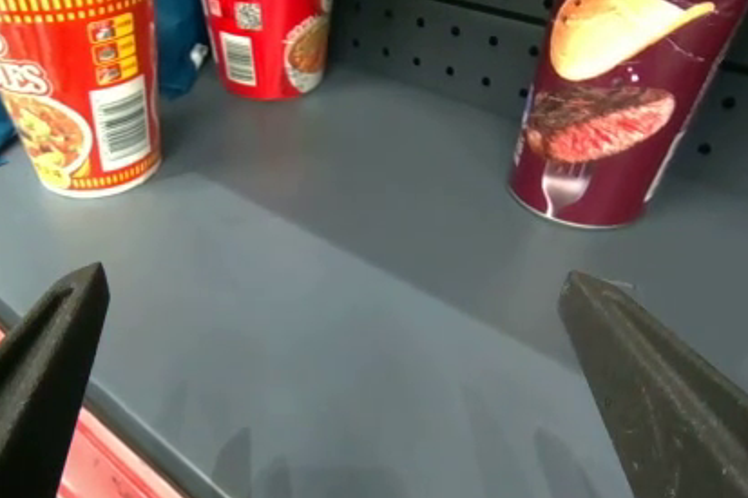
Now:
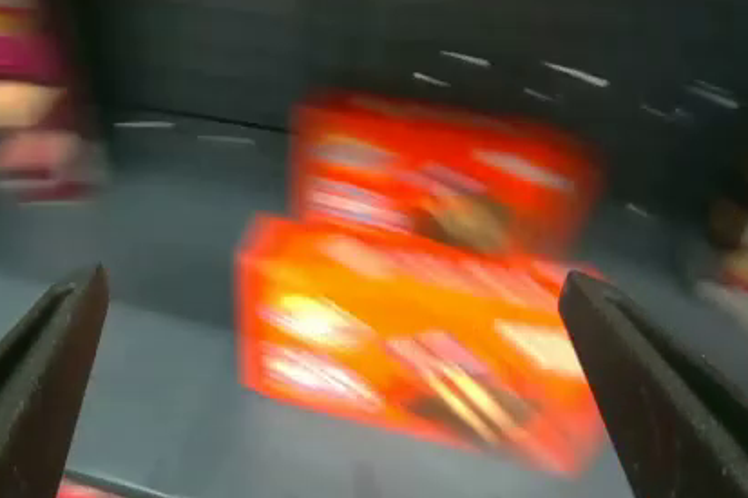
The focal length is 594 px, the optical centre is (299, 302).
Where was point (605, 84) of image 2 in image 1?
out of view
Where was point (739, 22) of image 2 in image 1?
out of view
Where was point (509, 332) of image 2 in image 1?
out of view
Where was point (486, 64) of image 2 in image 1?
out of view
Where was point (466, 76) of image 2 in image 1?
out of view
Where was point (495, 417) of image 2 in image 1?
out of view
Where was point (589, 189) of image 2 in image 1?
out of view
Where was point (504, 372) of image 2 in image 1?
out of view
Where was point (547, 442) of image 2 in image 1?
out of view
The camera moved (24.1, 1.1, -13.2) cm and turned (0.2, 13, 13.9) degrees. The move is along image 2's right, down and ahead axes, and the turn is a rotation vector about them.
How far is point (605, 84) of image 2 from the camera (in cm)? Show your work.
Same point in image 1: out of view, so can't triangulate
Depth by eye ≈ 34.7 cm
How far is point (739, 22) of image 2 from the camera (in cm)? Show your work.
Same point in image 1: out of view, so can't triangulate
Depth by eye ≈ 30.9 cm
